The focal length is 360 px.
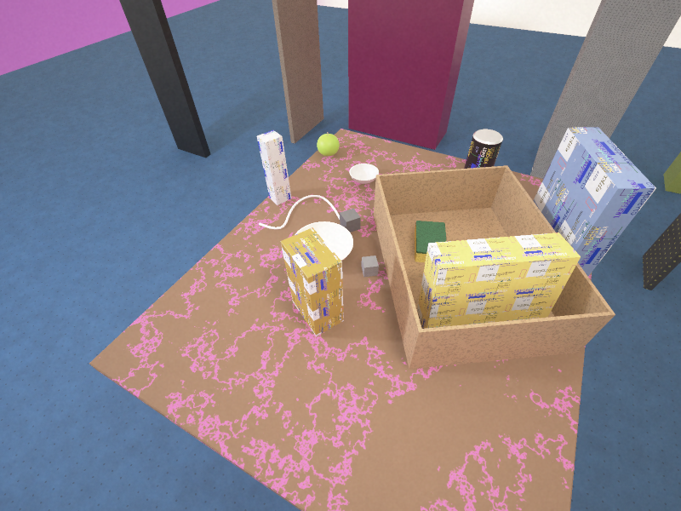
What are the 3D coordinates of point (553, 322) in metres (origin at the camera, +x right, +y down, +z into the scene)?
(0.321, 0.101, 0.537)

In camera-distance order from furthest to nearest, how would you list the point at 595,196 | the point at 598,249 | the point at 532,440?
the point at 598,249 → the point at 595,196 → the point at 532,440

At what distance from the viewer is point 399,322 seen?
661mm

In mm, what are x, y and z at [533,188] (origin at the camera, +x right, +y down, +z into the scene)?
(509, -176, 942)

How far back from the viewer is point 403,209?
86.9 cm

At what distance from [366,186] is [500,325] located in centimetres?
54.6

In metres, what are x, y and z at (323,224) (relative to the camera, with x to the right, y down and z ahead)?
(-0.038, -0.072, 0.826)

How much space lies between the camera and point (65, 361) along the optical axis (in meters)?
1.430

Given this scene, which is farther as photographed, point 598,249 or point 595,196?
point 598,249

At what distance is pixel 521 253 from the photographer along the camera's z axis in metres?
0.554

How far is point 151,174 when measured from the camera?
7.582ft

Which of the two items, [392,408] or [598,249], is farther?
[598,249]

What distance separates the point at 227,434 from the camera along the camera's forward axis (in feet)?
1.790

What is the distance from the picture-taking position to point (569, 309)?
0.631m

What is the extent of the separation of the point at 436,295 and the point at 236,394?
0.365m

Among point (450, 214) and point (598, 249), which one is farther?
point (450, 214)

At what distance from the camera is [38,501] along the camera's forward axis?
111.1 cm

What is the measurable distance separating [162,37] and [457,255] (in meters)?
2.104

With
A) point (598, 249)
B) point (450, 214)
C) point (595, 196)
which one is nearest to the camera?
point (595, 196)

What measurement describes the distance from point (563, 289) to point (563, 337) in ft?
0.337

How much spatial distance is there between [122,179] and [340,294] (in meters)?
2.244

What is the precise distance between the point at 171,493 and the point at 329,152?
1.161m

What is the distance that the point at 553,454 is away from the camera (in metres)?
0.518
